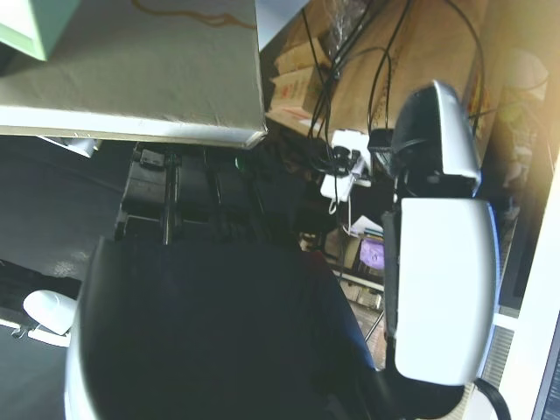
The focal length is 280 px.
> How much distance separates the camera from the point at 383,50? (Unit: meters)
It's about 0.526 m away.
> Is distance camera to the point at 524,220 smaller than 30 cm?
Nope
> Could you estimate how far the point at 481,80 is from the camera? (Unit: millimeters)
Roughly 457 mm from the viewpoint.
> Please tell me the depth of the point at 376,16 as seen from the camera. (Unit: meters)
The camera is 0.579 m from the point at 376,16.
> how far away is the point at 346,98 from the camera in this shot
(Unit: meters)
It's about 0.598 m away.
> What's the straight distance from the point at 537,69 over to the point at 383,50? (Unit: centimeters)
Somewhere around 51.2 cm.
